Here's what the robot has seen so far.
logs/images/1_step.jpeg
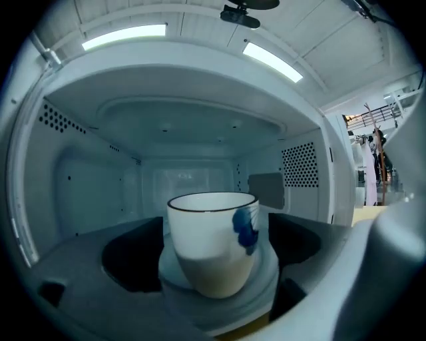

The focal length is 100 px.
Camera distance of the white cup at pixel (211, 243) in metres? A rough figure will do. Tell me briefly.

Looks like 0.07 m.

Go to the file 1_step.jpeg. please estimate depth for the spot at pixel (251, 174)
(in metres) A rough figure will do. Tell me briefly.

Roughly 0.25 m from the viewpoint.

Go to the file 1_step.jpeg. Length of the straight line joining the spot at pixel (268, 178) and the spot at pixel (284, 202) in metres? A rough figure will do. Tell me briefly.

That's roughly 0.06 m.

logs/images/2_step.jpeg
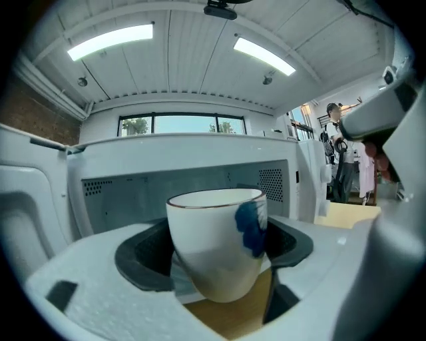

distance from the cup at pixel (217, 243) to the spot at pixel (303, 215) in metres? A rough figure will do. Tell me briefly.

Best guess: 0.21 m.

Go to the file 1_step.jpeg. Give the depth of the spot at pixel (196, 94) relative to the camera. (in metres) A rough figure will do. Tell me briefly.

Around 0.06 m.

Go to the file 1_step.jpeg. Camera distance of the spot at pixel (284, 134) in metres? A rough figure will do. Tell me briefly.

Maybe 0.13 m.

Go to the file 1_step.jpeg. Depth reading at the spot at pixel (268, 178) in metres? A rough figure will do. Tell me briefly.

Estimated at 0.20 m.

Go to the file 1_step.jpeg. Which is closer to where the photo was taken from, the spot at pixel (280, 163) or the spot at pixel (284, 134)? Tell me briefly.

Closer: the spot at pixel (284, 134)

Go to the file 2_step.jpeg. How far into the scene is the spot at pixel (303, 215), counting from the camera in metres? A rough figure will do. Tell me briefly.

It's 0.15 m away.

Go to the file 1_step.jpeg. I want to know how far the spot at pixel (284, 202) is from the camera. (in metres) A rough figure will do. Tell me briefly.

0.16 m.

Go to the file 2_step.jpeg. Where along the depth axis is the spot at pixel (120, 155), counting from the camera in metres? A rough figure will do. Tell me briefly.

Around 0.06 m.

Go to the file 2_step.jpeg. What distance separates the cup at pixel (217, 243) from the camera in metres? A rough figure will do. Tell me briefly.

The depth is 0.05 m.

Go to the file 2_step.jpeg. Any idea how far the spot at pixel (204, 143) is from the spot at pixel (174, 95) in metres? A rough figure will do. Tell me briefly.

roughly 2.65 m

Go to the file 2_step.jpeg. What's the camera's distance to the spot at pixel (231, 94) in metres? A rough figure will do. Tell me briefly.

About 2.22 m.

